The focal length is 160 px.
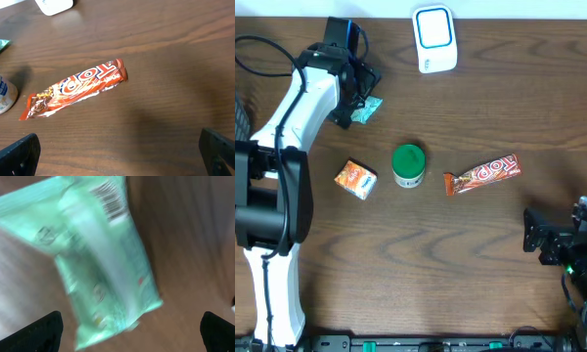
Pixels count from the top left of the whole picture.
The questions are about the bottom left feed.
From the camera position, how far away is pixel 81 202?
4.28 inches

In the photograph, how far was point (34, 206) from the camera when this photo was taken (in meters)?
0.10

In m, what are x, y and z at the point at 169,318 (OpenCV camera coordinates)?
(0.059, 0.061, 0.175)

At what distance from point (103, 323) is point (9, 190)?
11.6 centimetres

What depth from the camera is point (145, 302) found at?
0.487 ft

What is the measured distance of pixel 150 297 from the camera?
6.02 inches

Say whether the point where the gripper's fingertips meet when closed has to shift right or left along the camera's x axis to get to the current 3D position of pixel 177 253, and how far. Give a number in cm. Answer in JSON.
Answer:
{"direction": "right", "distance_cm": 5.2}

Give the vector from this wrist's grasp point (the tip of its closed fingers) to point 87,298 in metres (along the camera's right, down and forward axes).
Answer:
(-0.031, -0.005, 0.036)

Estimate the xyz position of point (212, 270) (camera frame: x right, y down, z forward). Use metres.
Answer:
(0.108, 0.007, 0.172)

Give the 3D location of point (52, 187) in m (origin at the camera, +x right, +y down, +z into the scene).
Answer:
(-0.042, -0.050, 0.106)

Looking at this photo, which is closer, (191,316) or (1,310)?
(1,310)

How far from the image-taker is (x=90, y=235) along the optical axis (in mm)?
114

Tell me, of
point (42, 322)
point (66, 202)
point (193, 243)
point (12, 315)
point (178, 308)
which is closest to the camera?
point (42, 322)

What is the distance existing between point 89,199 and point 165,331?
0.525ft

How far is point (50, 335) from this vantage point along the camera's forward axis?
3.42 inches

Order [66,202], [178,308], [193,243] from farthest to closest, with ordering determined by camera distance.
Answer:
[178,308]
[193,243]
[66,202]

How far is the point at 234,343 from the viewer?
0.06 meters

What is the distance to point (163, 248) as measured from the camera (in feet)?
0.48

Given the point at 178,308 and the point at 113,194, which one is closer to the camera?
the point at 113,194

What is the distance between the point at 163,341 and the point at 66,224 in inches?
6.51

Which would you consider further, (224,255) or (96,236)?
(224,255)

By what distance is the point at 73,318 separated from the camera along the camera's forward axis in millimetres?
142

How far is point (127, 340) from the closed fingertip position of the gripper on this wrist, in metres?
0.09

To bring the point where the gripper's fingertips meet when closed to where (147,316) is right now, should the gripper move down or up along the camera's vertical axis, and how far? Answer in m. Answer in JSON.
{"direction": "down", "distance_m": 0.021}

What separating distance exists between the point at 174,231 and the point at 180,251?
22 mm

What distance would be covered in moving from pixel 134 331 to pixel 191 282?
0.268 ft

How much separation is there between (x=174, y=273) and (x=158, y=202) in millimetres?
72
